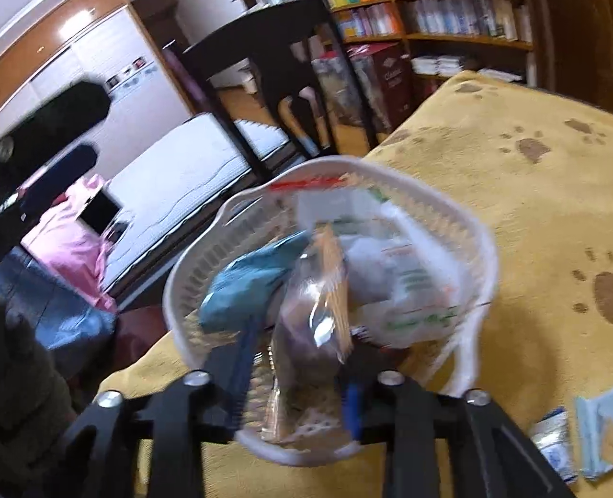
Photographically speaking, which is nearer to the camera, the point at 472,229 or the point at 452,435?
the point at 452,435

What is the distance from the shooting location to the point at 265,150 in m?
1.274

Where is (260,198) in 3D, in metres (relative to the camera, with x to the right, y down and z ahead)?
(-0.033, -0.036, 0.207)

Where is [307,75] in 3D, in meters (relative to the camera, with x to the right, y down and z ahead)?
(0.007, -0.417, 0.623)

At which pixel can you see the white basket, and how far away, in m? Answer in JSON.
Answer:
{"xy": [478, 238], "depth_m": 0.139}

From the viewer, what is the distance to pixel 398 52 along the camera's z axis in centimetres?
143.0

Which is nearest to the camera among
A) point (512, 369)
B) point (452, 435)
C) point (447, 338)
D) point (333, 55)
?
point (452, 435)

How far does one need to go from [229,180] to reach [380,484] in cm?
120.4

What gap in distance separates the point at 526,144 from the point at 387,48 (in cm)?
158.0

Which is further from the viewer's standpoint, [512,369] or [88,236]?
[88,236]

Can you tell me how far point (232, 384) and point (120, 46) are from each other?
4128mm

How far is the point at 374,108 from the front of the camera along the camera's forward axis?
164.9cm

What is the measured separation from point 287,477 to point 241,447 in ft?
0.130

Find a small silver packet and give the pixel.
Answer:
[554, 439]

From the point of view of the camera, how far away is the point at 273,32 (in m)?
0.536

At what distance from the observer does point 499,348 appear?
154mm

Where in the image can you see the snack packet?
[320,315]

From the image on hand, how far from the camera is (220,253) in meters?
0.202

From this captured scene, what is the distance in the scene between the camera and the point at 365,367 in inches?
3.53

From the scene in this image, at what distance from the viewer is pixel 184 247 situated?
1.135 m
